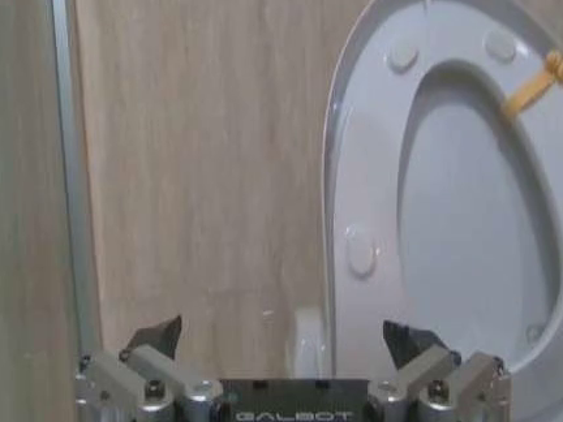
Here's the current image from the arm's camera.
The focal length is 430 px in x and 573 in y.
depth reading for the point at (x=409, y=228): 55.0 cm
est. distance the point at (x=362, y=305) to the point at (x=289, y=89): 41.8 cm
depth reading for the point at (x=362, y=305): 47.5 cm
